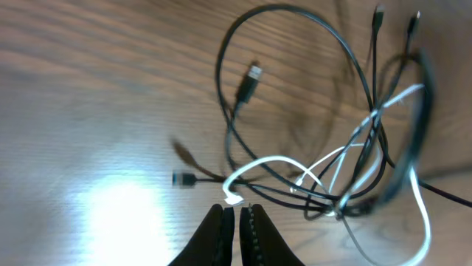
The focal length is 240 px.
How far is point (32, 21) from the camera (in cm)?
18.0
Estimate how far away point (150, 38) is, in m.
0.215
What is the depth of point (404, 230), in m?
0.494
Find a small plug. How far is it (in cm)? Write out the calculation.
Pixel: (249, 81)
Opposite edges: (240, 102), (258, 65)
Size in the image = sqrt((258 - 240)^2 + (102 - 65)^2) = 41 px
Real size ≈ 4.5 cm
Depth = focal length * real size / size in the image = 240 * 4.5 / 41 = 26.3 cm
